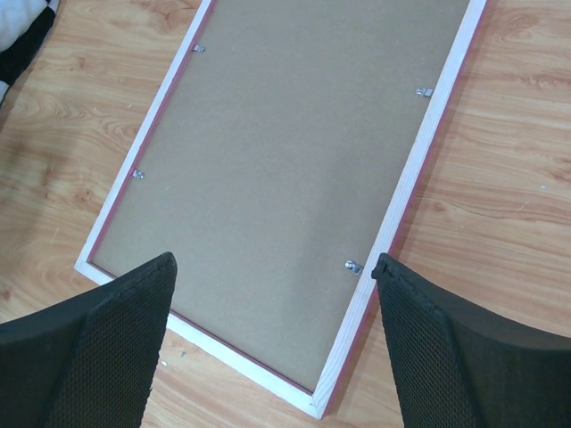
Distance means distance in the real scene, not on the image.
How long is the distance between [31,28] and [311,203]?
572mm

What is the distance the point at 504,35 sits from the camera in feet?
1.17

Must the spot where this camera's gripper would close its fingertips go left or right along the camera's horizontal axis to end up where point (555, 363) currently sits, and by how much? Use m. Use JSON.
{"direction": "right", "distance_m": 0.038}

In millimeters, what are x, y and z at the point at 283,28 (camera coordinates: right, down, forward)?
(-3, -217, 444)

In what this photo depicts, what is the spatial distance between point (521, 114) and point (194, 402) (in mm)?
408

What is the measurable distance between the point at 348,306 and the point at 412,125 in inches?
6.99

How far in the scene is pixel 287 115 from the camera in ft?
1.34

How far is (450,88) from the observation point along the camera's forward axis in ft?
1.13

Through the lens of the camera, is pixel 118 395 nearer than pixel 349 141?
Yes

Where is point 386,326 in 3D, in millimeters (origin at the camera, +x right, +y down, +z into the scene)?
(35, 39, 131)

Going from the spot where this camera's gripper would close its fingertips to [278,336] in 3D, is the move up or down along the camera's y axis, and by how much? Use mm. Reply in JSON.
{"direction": "down", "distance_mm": 95}

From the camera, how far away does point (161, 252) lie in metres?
0.43

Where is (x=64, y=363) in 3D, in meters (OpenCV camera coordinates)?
(-0.045, 0.030, 0.078)

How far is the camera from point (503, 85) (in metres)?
0.34

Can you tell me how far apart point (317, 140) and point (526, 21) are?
224 millimetres

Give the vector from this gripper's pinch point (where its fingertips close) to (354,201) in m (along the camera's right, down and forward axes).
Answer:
(0.069, -0.030, 0.210)

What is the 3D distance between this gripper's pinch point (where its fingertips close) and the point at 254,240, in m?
0.24

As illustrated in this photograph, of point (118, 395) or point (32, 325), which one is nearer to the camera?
point (32, 325)

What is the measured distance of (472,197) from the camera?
332 mm

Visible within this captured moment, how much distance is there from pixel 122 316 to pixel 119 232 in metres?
0.39

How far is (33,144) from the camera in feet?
1.89

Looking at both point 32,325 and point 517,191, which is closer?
point 32,325

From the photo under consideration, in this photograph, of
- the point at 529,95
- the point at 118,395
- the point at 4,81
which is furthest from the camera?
the point at 4,81

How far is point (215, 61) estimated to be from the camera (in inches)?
18.44

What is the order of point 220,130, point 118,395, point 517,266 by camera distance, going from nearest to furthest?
point 118,395, point 517,266, point 220,130

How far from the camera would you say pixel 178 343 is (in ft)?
1.32

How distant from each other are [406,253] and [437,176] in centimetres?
7.7
